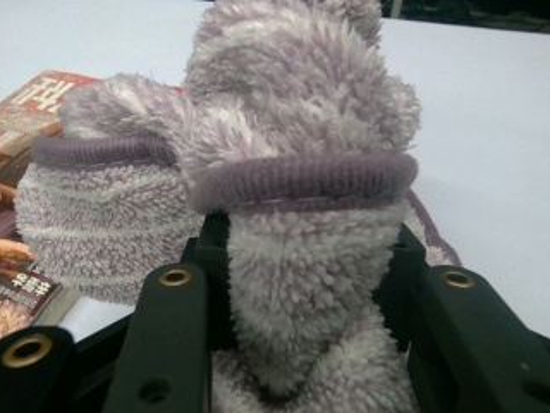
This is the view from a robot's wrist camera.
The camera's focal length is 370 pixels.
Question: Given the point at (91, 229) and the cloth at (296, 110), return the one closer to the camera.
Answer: cloth at (296, 110)

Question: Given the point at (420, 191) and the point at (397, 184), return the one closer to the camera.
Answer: point at (397, 184)

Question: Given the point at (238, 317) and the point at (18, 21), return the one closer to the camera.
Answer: point at (238, 317)

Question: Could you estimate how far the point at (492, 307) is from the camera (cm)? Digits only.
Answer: 6.7

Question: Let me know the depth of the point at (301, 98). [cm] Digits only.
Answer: 7.4

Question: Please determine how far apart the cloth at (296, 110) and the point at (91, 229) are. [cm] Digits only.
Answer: 7.2

